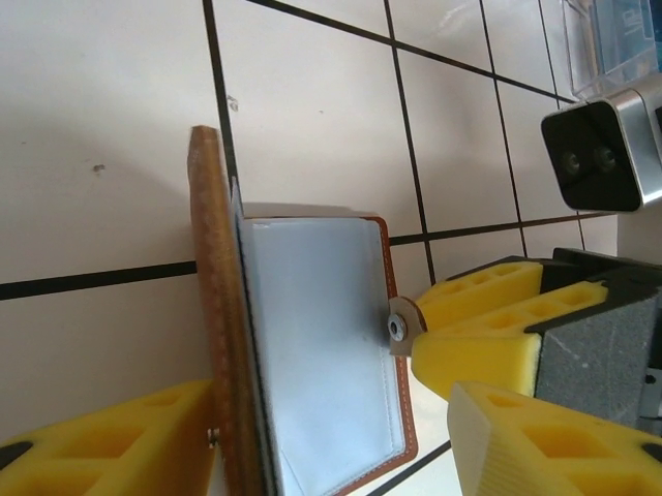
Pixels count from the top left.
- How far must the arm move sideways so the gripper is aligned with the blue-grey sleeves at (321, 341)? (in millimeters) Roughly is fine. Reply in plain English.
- Maybe 4 mm left.
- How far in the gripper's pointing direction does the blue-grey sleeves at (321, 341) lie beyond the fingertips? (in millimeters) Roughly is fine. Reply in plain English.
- Around 46 mm forward.
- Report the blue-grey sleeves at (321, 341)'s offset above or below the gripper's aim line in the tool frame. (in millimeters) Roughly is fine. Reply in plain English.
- Shift 21 mm down.
